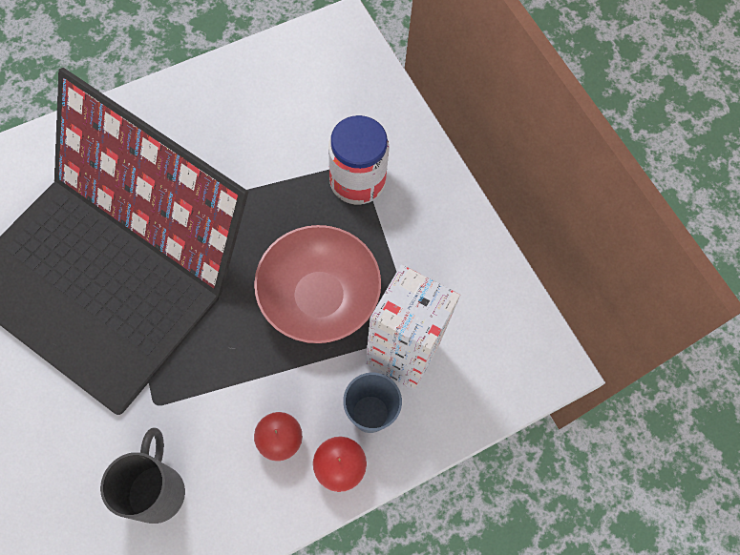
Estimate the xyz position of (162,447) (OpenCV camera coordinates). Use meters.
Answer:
(-0.260, 0.214, 0.933)

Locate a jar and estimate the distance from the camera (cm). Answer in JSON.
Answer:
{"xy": [358, 159], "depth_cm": 99.3}

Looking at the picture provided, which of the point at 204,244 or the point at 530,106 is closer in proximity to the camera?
the point at 204,244

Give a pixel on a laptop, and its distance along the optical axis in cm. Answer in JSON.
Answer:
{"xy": [114, 249], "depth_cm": 104.9}

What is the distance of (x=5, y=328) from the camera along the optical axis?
3.294ft

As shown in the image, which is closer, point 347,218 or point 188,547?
point 188,547

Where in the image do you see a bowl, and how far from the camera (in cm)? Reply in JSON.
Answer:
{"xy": [317, 284], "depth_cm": 104.9}

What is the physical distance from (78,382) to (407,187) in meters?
0.535

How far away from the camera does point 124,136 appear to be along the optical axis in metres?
0.963

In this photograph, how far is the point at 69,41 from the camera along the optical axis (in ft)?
6.422

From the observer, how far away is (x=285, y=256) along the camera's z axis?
1.042m

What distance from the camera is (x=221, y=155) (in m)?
1.125

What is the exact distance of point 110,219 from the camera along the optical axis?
1065 mm

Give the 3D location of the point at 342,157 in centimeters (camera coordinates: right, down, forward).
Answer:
(-3.7, -16.0, 99.4)

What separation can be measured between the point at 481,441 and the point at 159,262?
0.506m

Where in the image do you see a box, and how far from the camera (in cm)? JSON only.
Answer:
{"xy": [409, 326], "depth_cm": 82.1}

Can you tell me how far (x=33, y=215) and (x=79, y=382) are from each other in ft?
0.859

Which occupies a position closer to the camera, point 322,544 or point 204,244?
point 204,244

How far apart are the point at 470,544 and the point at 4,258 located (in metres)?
1.044

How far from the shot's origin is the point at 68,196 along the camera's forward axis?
42.43 inches

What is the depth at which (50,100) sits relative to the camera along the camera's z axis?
188.9 cm
